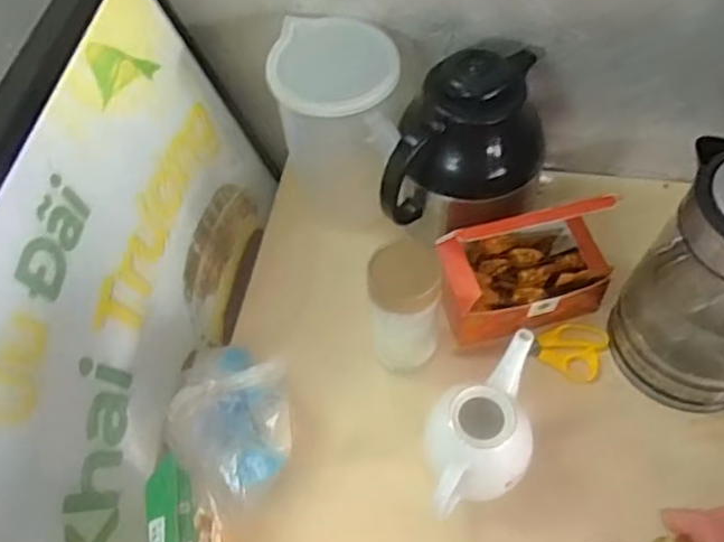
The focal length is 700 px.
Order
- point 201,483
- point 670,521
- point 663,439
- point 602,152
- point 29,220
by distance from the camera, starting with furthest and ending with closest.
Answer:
point 602,152 > point 663,439 > point 201,483 > point 29,220 > point 670,521

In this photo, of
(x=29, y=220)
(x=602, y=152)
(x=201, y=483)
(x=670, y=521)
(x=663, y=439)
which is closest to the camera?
(x=670, y=521)

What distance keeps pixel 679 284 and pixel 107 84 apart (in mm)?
547

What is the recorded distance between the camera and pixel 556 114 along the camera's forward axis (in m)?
0.81

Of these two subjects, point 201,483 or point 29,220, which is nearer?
point 29,220

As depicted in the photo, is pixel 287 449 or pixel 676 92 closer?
pixel 287 449

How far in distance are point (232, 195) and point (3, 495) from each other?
41.5cm

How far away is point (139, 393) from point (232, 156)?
0.31 m

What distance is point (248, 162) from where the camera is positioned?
0.86 m

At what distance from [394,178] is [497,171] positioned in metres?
0.11

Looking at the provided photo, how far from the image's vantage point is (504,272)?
73.3cm

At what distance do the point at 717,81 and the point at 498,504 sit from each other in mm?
478

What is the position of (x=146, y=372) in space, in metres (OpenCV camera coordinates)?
(-0.201, 0.094, 0.653)

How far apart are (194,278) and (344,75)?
0.26 m

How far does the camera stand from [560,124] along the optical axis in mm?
810

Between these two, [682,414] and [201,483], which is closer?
[201,483]

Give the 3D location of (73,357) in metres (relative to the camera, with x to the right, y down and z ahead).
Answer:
(-0.236, 0.071, 0.575)

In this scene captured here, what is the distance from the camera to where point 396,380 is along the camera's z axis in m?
0.73

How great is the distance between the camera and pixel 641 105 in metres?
0.76

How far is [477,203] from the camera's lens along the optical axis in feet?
2.45

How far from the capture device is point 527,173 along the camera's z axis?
28.66 inches

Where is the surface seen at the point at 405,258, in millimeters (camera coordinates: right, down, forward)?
(41, -12, 663)

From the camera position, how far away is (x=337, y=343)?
76.7 cm
